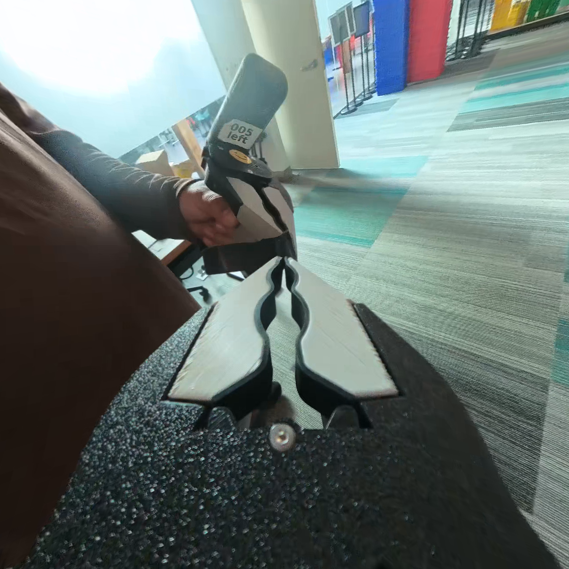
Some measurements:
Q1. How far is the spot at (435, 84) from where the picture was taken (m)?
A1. 3.37

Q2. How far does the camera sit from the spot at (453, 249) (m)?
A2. 1.42

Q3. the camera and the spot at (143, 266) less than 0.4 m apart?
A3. Yes.

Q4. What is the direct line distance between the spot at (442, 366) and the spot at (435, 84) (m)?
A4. 4.21

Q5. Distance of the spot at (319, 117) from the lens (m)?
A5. 2.28

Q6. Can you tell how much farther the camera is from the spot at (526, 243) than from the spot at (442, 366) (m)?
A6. 0.26

